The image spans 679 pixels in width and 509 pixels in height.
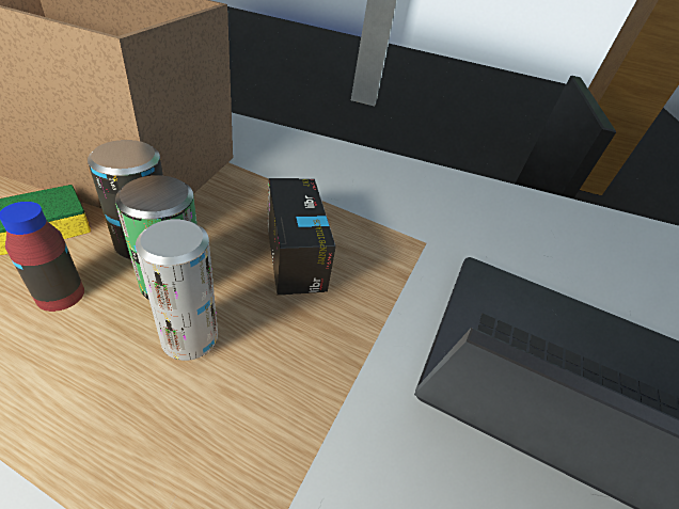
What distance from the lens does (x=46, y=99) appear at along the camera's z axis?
17.20 inches

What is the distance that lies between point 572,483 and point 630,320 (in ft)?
0.85

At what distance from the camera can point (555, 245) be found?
24.02 inches

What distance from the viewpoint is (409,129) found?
281.7 cm

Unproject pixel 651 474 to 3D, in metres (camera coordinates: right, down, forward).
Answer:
(0.183, 0.129, 0.237)

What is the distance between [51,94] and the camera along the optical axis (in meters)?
0.43

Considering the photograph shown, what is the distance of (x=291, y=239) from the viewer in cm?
42.1

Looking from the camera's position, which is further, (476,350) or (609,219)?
(609,219)

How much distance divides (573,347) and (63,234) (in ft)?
1.96

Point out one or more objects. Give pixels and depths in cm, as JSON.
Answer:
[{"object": "box", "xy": [299, 236], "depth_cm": 42.7}, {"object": "can", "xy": [179, 286], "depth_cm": 31.2}, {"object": "bottle", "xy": [41, 257], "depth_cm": 35.8}, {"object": "laptop", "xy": [554, 397], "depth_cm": 20.3}]

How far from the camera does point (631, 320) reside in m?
0.51

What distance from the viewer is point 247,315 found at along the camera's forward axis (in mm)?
432

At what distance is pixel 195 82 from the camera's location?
500mm

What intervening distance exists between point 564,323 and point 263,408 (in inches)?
14.04

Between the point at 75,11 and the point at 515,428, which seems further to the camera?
the point at 75,11

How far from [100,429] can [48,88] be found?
352mm

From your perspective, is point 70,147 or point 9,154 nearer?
point 70,147

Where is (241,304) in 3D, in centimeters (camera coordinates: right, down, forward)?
(-10.7, 5.5, 44.2)
